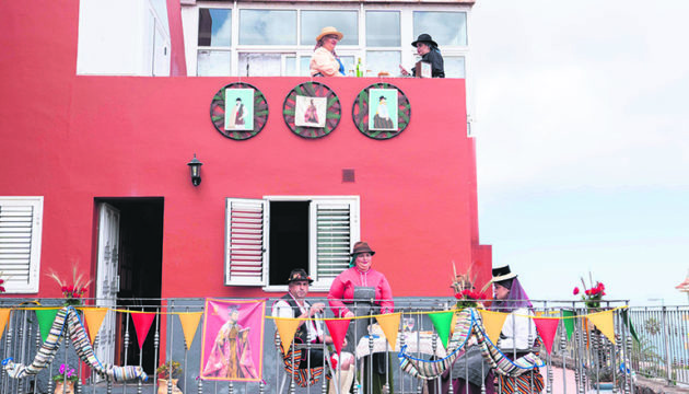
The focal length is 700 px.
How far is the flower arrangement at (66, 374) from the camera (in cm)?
867.2
